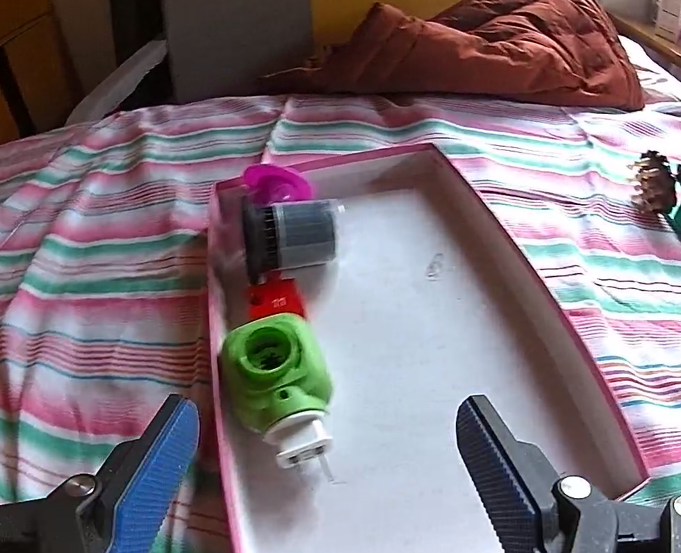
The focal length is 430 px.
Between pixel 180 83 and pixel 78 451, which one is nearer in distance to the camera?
pixel 78 451

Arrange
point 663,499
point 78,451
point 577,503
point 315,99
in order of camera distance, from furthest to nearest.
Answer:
point 315,99 > point 78,451 > point 663,499 > point 577,503

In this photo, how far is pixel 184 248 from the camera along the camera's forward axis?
31.5cm

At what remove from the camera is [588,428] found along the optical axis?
0.193m

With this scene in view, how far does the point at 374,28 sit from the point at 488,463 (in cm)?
45.1

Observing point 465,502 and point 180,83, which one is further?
point 180,83

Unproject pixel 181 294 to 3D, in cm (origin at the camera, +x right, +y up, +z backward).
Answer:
(-11.2, -1.3, -28.6)

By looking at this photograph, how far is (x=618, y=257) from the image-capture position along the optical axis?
28.9cm

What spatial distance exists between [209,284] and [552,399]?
0.685 ft

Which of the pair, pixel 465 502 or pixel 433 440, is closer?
pixel 465 502

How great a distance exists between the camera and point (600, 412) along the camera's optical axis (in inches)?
7.28

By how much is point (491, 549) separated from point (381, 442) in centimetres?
7.9

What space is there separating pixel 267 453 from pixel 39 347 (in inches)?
7.58

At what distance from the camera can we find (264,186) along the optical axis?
29.9 cm

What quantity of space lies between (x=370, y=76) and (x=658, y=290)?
368mm

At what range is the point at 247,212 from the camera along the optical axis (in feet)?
0.831

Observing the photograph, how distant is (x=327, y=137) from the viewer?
1.365ft

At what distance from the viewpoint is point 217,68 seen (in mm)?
947

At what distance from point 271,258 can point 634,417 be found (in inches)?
9.25

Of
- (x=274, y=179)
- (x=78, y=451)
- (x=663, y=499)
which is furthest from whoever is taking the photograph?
(x=274, y=179)

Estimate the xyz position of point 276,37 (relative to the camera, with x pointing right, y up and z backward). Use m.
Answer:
(-0.147, 0.571, -0.899)

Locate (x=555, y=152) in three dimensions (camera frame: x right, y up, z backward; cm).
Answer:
(22.6, 13.0, -39.6)

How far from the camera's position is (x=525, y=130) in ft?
1.393
